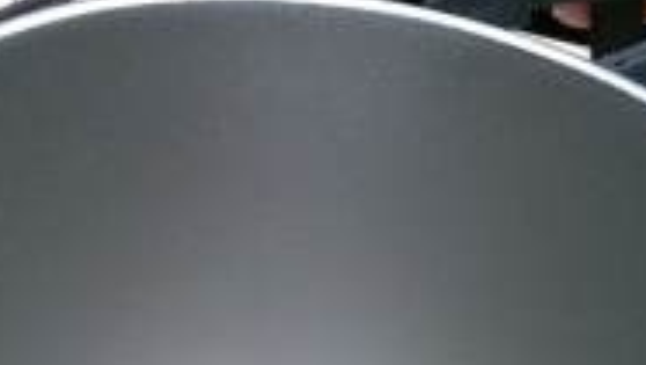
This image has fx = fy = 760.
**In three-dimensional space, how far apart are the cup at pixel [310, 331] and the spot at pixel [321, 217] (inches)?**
0.6 inches

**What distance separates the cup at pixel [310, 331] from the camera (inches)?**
4.1 inches

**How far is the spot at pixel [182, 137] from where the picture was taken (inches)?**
3.8 inches

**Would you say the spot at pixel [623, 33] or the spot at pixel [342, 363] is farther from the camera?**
the spot at pixel [623, 33]

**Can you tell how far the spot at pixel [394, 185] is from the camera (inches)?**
4.0 inches

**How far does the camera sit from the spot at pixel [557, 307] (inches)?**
3.6 inches

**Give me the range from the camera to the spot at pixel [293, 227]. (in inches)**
4.0 inches

